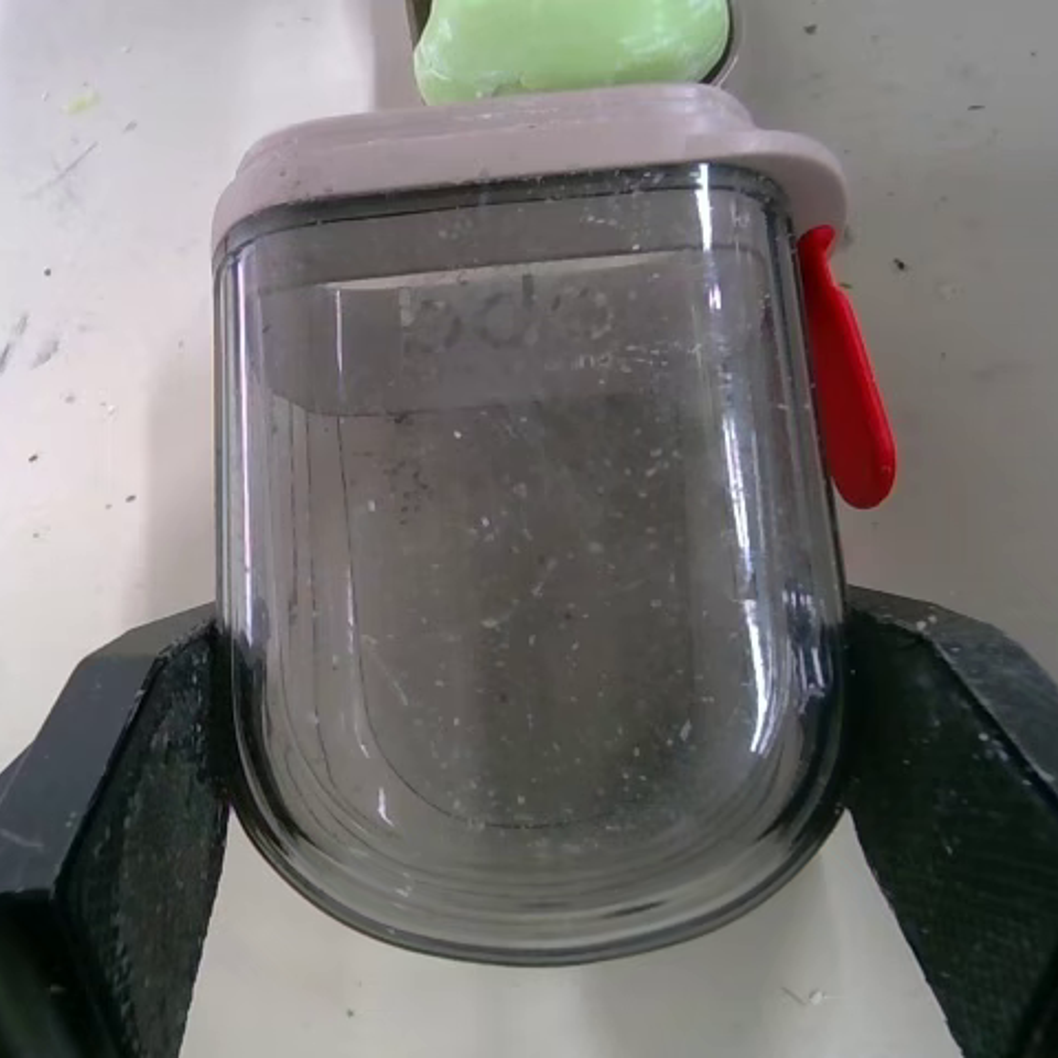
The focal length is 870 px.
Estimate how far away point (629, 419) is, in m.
0.086
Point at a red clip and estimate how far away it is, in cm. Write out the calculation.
Position in the image: (858, 430)
Edge pixels: (821, 227), (870, 505)
Size in pixels = sqrt((870 - 821)^2 + (505 - 227)^2) = 282 px
True size: about 3.2 cm
Depth = focal length * true size / size in pixels = 870 * 3.2 / 282 = 9.9 cm
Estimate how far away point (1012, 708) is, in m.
0.065
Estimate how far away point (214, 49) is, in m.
0.187
